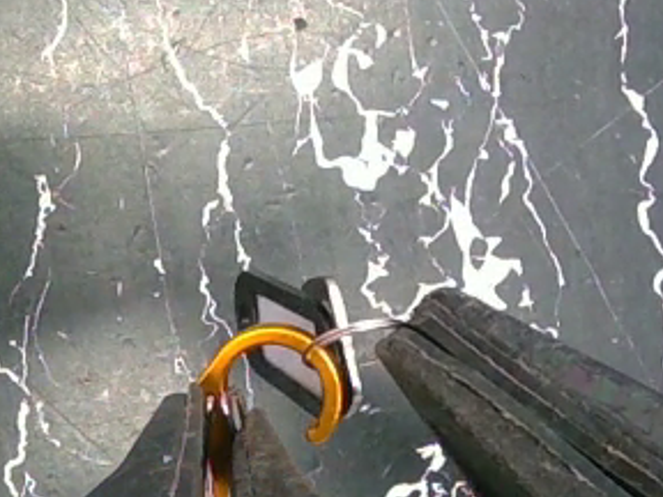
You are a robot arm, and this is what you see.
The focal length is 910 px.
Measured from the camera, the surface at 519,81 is 27.7 cm away.
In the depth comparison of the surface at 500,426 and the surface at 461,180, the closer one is the surface at 500,426.
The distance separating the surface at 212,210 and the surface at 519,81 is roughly 10.0 cm.
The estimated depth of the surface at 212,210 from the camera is 25.0 cm.
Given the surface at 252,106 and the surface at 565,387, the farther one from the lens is the surface at 252,106.
